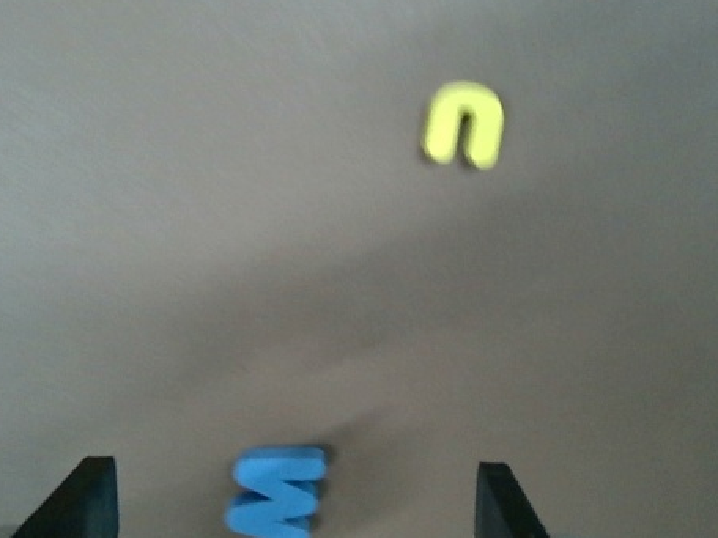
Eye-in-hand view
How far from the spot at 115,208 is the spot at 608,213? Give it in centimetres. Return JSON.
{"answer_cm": 17.3}
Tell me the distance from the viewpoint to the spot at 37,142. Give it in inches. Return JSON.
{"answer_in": 7.5}
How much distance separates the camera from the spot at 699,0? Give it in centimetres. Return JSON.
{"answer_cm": 20.9}
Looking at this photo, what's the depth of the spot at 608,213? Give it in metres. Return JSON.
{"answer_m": 0.224}
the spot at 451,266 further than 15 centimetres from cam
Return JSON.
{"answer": true}
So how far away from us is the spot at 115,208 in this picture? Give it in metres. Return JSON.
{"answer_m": 0.200}
